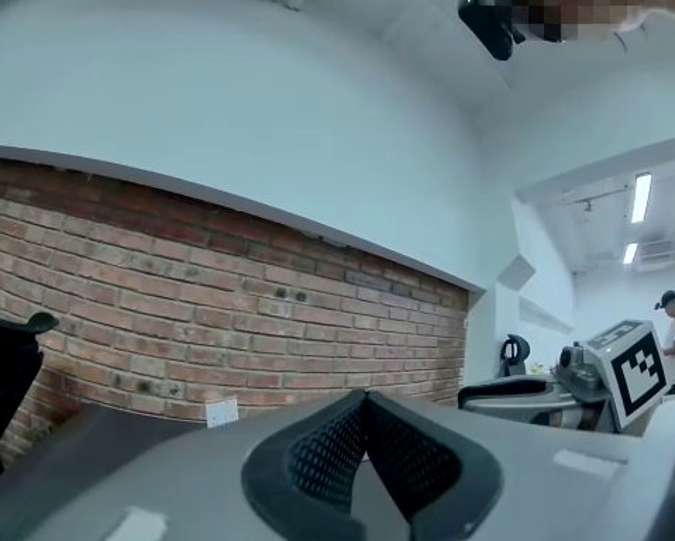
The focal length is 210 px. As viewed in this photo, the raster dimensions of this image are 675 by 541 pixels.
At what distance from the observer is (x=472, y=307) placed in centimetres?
115.0

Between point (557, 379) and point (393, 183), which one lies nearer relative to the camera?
point (557, 379)

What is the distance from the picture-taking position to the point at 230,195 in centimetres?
57.1

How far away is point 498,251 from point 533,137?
94.5 centimetres

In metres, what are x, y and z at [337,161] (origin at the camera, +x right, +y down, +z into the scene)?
(-0.007, -0.399, 0.742)

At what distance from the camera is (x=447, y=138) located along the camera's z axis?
1.20 meters

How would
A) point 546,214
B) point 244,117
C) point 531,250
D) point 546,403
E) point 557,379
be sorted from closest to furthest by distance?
point 546,403
point 557,379
point 244,117
point 531,250
point 546,214

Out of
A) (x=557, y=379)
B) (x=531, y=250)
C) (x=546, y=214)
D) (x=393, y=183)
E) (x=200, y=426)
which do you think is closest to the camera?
(x=557, y=379)

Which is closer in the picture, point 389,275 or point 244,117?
point 244,117

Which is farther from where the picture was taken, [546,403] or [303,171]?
[303,171]

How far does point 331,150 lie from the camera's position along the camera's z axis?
0.74m

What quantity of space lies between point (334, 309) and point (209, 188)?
56.2 centimetres

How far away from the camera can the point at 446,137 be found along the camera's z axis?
118.8 cm

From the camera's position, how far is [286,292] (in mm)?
716

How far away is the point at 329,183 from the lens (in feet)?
2.32

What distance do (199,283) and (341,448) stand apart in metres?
0.68

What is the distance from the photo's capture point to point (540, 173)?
945mm

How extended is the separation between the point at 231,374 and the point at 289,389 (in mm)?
196

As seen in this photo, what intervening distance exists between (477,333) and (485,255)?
49.7cm

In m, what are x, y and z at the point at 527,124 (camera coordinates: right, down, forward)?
(1.354, -1.146, 1.055)

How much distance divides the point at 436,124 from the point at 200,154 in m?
1.34

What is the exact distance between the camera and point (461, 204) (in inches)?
43.30

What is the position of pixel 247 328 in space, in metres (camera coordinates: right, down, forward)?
(-0.287, 0.179, 0.638)
